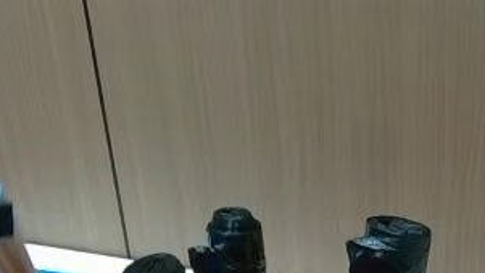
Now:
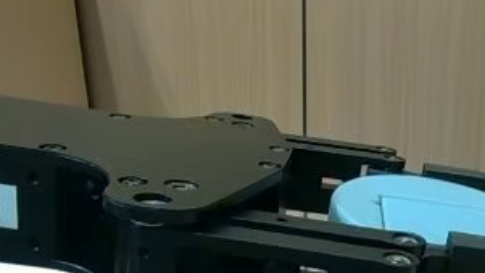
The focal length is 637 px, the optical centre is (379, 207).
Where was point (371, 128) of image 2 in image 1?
[169, 88]
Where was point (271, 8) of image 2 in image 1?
out of view
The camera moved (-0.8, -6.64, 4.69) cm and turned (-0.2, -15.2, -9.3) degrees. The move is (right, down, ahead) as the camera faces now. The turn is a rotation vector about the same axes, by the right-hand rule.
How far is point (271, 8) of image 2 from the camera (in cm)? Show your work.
Same point in image 1: out of view, so can't triangulate
Depth by eye ≈ 68.0 cm
